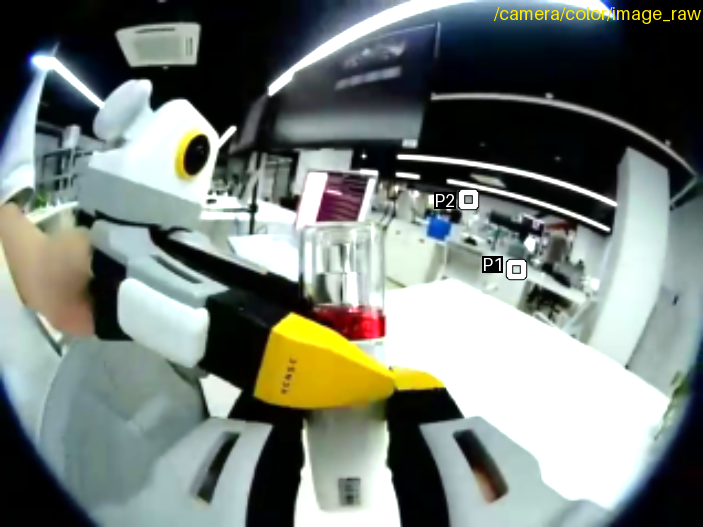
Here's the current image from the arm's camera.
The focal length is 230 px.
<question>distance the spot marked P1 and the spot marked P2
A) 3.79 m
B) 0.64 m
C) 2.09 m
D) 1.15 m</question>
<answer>A</answer>
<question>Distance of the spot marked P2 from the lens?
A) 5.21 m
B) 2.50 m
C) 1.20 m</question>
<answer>A</answer>
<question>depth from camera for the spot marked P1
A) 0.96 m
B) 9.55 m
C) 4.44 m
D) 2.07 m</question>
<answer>D</answer>
